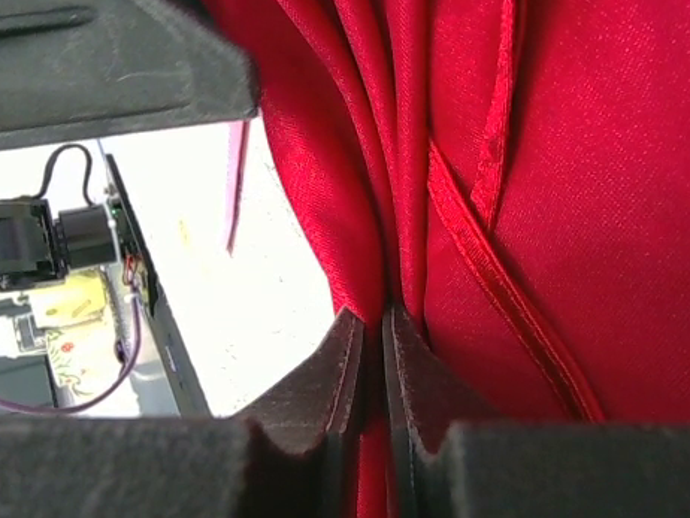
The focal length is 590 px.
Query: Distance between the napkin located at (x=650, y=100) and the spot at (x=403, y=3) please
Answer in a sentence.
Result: They're about 58 millimeters apart.
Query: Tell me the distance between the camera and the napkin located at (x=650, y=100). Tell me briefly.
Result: Estimated at 86 millimeters.
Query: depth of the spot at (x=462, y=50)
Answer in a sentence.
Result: The depth is 116 millimeters.
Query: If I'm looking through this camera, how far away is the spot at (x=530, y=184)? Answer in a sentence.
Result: The depth is 108 millimeters.
